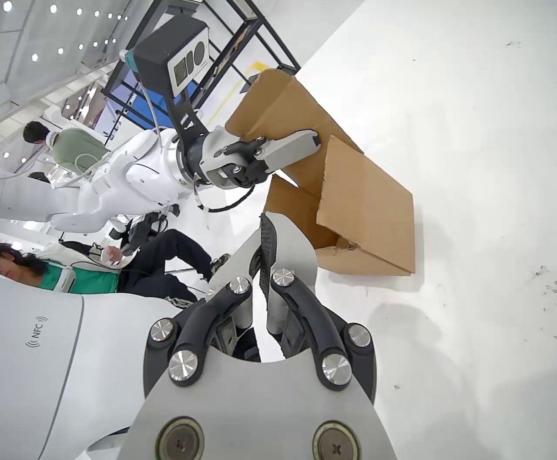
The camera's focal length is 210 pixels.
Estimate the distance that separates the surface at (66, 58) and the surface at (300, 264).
6497mm
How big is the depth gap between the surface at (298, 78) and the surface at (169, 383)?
441mm
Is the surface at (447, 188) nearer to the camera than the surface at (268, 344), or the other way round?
the surface at (447, 188)
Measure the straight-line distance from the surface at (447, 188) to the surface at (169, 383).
266mm
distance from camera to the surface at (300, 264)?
90mm
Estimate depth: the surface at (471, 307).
157mm
